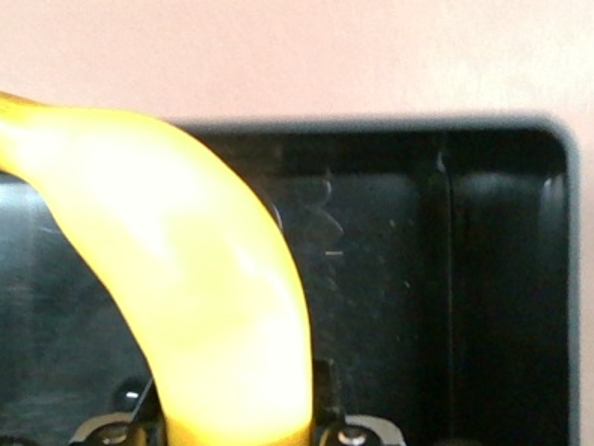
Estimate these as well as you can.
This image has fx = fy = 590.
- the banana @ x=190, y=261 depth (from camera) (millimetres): 108
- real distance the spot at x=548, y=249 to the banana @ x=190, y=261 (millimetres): 157
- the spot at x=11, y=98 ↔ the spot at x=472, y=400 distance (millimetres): 224
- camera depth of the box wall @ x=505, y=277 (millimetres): 240
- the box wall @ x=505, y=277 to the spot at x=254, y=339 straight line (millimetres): 158
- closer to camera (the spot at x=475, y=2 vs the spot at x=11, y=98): spot at x=11, y=98
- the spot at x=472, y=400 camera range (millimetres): 264
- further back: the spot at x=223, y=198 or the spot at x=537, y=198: spot at x=537, y=198
